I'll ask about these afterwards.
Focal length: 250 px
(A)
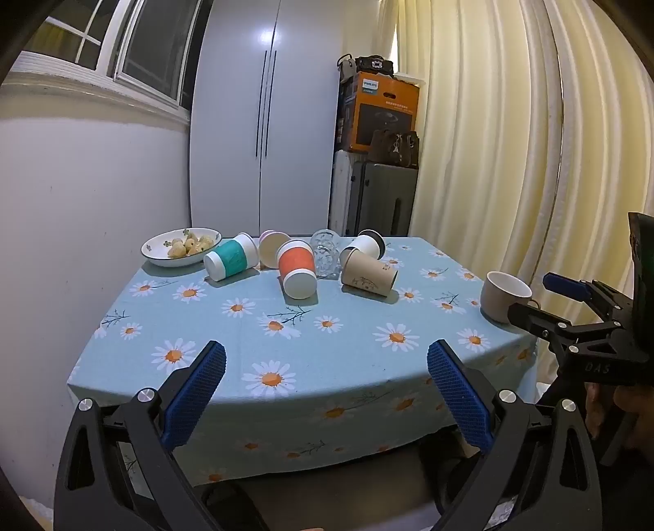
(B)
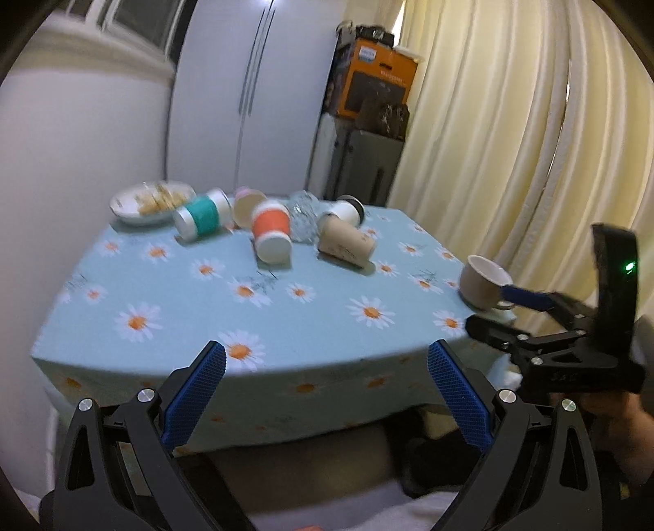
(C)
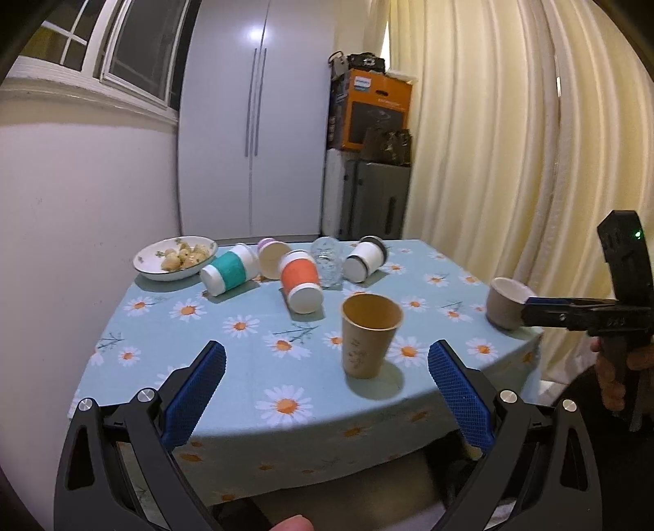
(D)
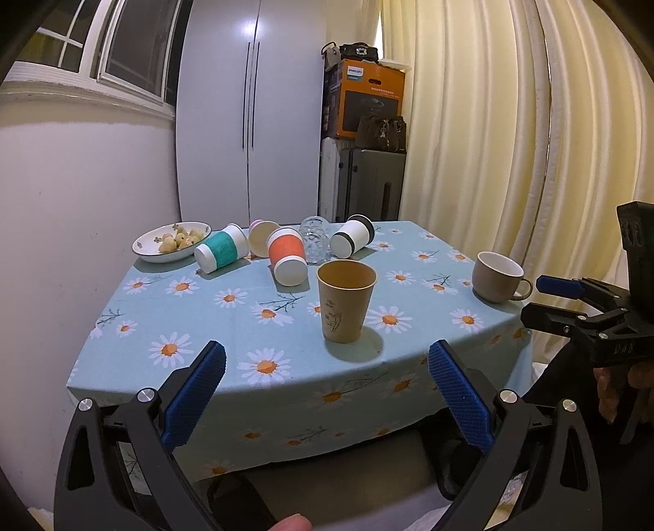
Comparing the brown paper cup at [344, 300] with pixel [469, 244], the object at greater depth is pixel [469, 244].
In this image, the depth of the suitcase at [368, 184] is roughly 1.33 m.
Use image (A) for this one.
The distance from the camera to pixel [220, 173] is 1.50 m.
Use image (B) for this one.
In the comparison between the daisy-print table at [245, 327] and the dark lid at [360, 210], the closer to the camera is the daisy-print table.
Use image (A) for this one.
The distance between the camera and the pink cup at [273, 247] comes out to 0.49 m.
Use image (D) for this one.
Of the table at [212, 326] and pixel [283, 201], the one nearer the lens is the table at [212, 326].
